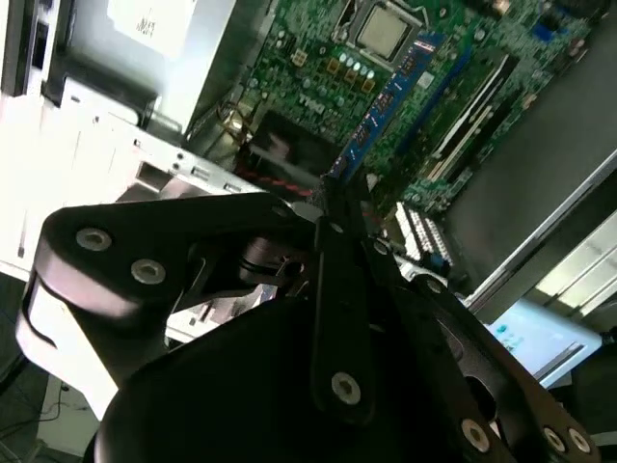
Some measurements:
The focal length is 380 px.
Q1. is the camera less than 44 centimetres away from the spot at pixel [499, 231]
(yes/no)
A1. Yes.

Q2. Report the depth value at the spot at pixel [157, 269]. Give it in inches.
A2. 3.0 inches.

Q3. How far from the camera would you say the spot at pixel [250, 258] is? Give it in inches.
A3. 4.4 inches.

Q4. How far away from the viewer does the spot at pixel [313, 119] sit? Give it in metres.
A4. 0.375 metres.

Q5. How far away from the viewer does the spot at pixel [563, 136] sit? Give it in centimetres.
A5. 28.8 centimetres.

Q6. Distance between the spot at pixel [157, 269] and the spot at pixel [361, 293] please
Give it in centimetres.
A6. 4.7 centimetres.

